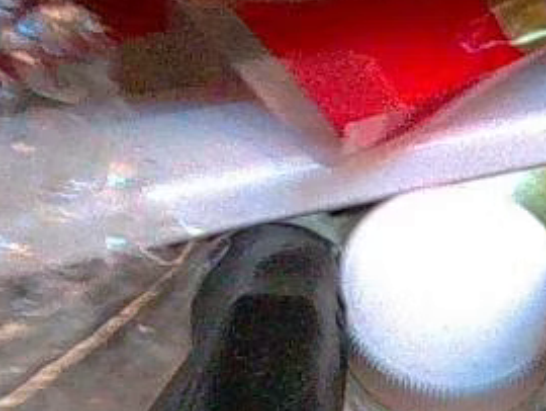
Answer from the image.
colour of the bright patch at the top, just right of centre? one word Red
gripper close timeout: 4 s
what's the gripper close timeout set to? 4 s
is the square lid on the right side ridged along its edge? Ridged yes, but it's round
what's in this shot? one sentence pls A blurry close-up of a white cap with ridged edges next to a dark object, with a shiny pale strip above them and a thin brown strand at lower left.
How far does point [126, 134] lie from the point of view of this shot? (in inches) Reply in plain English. The depth at point [126, 134] is 4.1 inches.
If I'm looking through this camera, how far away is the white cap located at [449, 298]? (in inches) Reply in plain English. The z-distance from the camera to the white cap located at [449, 298] is 3.7 inches.
